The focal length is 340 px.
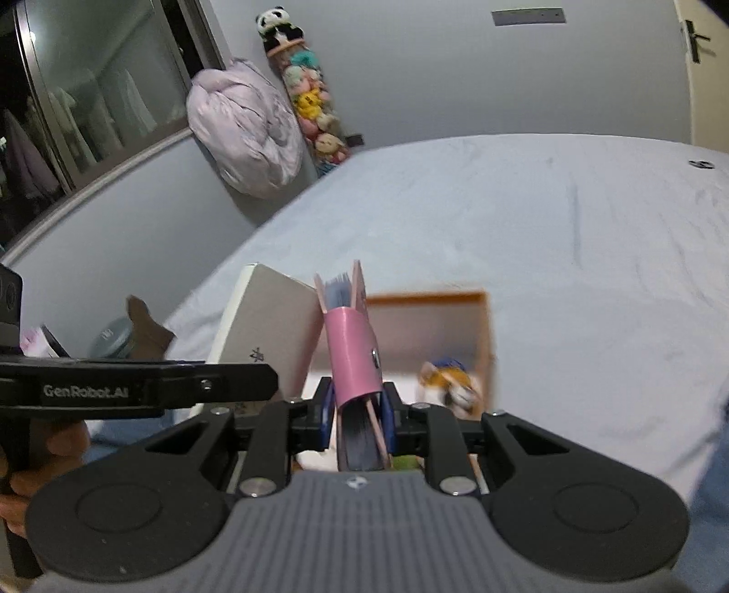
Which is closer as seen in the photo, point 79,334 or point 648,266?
point 648,266

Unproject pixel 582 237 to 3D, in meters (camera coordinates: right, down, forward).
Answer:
(0.437, -0.126, 0.547)

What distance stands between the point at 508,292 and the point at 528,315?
0.199ft

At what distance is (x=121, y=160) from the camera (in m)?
1.234

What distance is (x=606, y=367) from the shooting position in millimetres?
351

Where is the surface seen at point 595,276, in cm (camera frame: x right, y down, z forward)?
(40.1, -4.4, 46.8)

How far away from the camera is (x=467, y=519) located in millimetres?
46

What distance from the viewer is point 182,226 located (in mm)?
1564

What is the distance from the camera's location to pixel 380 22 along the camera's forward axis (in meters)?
1.572

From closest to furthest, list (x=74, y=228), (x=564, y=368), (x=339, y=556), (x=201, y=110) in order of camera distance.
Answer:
(x=339, y=556)
(x=564, y=368)
(x=74, y=228)
(x=201, y=110)

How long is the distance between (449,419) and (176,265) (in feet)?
5.806

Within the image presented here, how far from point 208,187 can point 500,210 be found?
156.7 centimetres

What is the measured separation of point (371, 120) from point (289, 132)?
1.955 feet

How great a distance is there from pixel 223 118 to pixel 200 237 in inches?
26.13

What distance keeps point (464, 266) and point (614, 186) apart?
1.702ft

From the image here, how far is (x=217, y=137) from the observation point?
152.7 centimetres

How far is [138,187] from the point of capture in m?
1.305

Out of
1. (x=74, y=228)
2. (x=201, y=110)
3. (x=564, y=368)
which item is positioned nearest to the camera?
(x=564, y=368)

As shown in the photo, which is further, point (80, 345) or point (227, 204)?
point (227, 204)

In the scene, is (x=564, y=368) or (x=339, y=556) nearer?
(x=339, y=556)

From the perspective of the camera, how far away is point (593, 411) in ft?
1.046

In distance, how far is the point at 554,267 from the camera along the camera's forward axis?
0.517 metres

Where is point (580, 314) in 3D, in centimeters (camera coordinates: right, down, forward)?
(33.4, 1.7, 42.9)
